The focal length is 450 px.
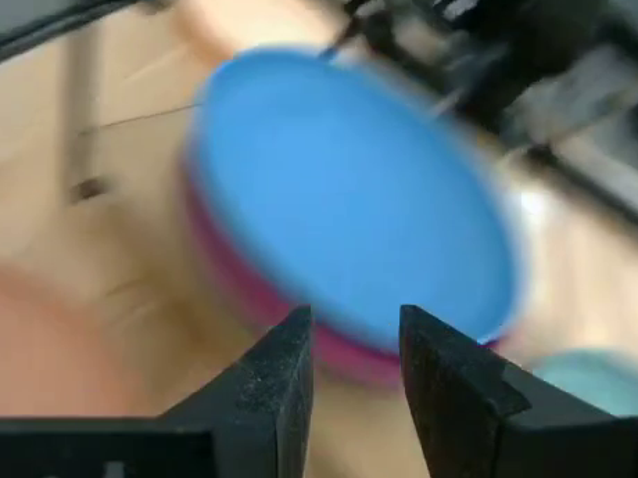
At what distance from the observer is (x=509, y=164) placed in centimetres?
55.3

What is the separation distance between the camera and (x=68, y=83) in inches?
12.29

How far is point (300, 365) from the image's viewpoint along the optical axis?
76 mm

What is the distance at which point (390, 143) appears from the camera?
0.28 metres

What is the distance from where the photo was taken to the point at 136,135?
0.31m

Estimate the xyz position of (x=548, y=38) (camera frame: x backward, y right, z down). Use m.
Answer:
(-0.482, 0.247, -0.216)

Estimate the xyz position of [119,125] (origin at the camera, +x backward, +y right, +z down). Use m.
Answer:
(-0.310, -0.137, -0.078)

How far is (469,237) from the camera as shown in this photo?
0.885 feet

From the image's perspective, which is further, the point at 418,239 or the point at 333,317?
the point at 418,239

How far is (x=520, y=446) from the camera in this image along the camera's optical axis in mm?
55

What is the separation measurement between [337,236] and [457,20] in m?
0.43

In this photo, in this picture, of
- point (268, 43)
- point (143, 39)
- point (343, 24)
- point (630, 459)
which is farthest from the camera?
point (343, 24)

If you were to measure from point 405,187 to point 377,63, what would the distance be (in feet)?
1.03

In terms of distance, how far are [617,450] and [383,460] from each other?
0.18 metres

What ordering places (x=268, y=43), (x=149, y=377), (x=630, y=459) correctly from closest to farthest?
(x=630, y=459), (x=149, y=377), (x=268, y=43)

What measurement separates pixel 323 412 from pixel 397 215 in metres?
0.11

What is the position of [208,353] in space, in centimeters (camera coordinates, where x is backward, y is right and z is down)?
(-24.4, -6.0, 6.3)

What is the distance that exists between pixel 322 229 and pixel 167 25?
293mm

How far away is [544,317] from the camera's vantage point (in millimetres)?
403

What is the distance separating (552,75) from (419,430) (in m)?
0.53

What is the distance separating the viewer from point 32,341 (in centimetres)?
20.8

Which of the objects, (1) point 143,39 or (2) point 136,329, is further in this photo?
(1) point 143,39

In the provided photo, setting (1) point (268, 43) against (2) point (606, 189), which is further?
(2) point (606, 189)
